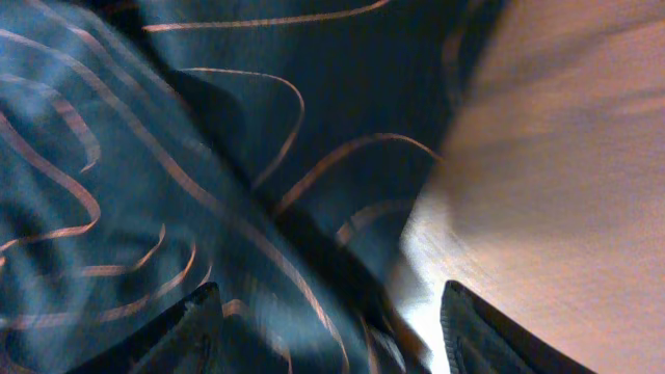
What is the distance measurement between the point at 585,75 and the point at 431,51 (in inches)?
1.69

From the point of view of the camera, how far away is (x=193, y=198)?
12.7 cm

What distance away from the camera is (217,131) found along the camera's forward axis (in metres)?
0.118

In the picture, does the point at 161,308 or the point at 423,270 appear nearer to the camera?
the point at 423,270

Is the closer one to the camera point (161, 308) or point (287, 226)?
point (287, 226)

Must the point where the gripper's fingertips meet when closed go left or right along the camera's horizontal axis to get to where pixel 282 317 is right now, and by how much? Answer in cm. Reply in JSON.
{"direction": "left", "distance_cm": 1.9}

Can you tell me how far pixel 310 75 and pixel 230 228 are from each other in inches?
2.50

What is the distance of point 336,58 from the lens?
4.05 inches

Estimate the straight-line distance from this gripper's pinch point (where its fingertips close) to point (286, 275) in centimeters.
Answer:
3.7

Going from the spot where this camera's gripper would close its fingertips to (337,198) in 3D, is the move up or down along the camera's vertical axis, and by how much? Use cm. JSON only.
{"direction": "up", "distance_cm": 3.0}

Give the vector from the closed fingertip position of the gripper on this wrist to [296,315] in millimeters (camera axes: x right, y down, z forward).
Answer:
(-13, 16, 38)

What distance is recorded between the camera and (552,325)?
119mm

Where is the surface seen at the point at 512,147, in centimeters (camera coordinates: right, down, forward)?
(5.6, -1.2, 10.2)

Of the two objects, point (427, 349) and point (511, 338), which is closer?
point (511, 338)

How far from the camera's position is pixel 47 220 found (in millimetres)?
143

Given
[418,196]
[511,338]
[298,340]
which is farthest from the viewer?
[298,340]

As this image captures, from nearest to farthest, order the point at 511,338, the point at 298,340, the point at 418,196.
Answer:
the point at 511,338 → the point at 418,196 → the point at 298,340

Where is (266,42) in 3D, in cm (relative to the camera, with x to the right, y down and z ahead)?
(-2.0, -4.5, 10.5)

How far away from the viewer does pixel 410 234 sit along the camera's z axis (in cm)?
11.7

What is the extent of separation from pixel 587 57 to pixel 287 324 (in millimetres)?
134

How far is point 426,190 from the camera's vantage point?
0.364ft

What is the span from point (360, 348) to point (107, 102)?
5.20 inches

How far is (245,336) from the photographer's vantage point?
0.461ft

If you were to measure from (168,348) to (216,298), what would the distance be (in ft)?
0.089

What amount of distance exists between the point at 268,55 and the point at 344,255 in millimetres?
73

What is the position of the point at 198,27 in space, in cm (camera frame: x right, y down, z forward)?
(-4.2, -5.1, 10.7)

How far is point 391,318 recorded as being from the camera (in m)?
0.129
